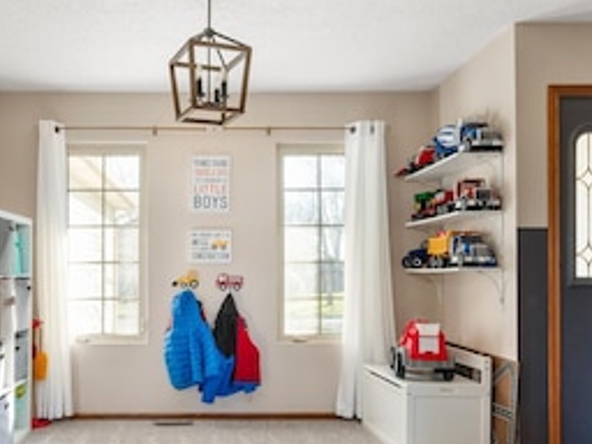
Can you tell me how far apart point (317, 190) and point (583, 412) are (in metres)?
2.42

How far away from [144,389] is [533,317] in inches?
110

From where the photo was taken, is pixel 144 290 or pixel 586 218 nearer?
pixel 586 218

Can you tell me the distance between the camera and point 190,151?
4.82 metres

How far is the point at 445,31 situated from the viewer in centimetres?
393

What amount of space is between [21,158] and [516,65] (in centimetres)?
353

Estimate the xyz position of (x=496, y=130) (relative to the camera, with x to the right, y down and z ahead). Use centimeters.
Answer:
(120, -54, 407)

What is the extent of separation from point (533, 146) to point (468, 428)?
5.77ft

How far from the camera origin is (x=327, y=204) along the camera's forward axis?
16.5ft

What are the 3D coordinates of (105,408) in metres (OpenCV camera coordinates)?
(-1.53, 1.48, 4.50)

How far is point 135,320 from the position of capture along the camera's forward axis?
15.3ft

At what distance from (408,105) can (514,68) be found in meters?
1.27

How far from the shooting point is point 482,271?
4.13m

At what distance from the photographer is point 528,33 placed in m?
3.93

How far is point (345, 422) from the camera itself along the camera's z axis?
4650mm

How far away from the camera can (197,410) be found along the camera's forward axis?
4600 millimetres

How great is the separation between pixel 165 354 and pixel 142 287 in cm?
57

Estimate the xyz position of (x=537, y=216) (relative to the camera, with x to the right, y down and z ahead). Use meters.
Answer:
(1.40, -0.01, 3.87)

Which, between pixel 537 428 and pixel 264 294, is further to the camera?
pixel 264 294

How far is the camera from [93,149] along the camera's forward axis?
4767 millimetres
